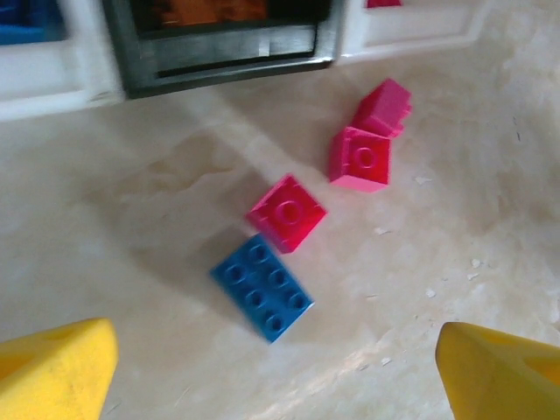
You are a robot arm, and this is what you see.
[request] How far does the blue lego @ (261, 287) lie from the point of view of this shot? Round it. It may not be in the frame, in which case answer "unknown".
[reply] The blue lego @ (261, 287) appears at a camera distance of 7 in.
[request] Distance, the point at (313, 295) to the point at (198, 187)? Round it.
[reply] A straight line from the point at (313, 295) to the point at (198, 187) would be 4 in long.
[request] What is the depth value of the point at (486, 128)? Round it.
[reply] The camera sees the point at (486, 128) at a depth of 11 in.
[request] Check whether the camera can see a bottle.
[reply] No.
